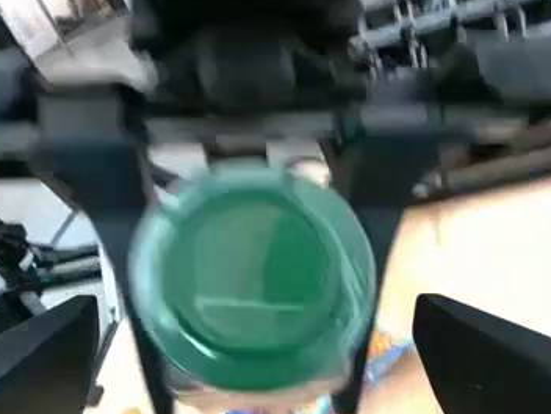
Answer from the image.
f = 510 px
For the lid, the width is 4.5 centimeters.
